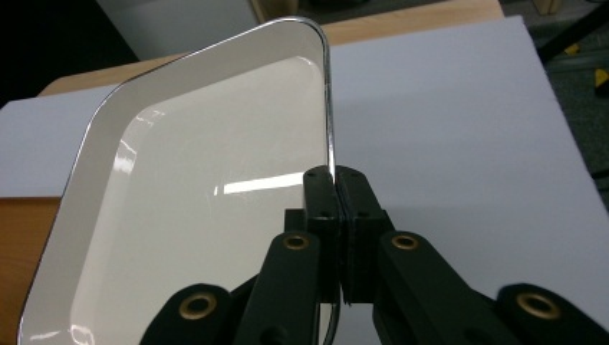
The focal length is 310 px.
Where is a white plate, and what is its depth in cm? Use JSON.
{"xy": [208, 135], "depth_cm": 21.0}
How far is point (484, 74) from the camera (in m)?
0.266
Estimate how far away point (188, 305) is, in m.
0.055
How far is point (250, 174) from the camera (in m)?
0.182
